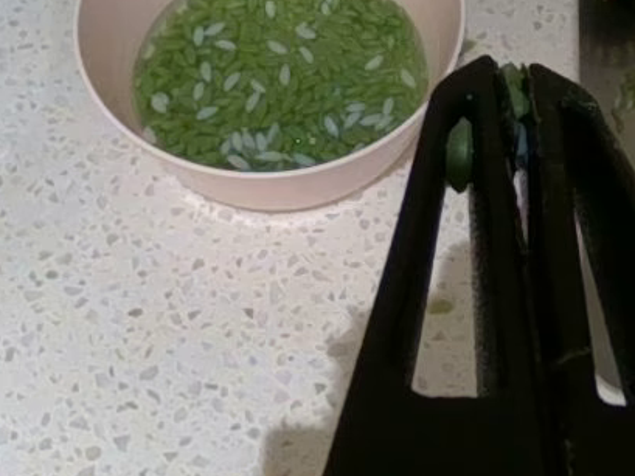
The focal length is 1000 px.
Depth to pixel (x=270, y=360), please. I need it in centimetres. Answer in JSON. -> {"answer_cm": 32.5}
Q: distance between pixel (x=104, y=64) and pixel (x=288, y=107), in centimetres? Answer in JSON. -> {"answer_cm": 6.1}
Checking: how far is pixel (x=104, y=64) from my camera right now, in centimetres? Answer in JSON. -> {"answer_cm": 32.8}
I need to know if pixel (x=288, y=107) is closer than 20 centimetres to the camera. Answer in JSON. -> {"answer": false}
